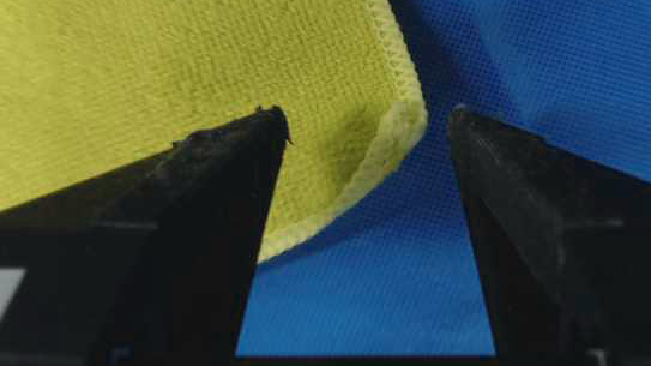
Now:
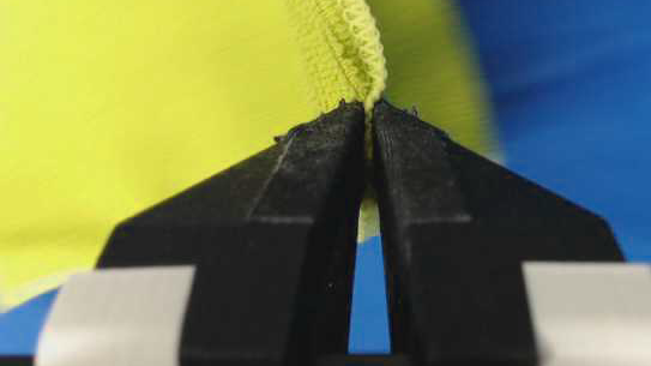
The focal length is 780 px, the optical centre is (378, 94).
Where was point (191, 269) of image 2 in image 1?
on the gripper
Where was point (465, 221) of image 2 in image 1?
on the gripper
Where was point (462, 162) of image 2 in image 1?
on the gripper
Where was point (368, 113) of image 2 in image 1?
on the gripper
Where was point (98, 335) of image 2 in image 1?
on the gripper
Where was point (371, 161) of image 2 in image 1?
on the gripper
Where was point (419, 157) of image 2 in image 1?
on the gripper
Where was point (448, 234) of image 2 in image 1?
on the gripper
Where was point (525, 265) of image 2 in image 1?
on the gripper
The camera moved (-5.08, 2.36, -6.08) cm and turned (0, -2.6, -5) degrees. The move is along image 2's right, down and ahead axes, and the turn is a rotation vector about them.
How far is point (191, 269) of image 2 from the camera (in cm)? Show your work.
Same point in image 1: it moves with the camera, so can't triangulate
Depth by eye ~ 7.8 cm
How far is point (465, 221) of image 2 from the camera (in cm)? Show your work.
Same point in image 1: it moves with the camera, so can't triangulate
Depth by eye ~ 8.8 cm
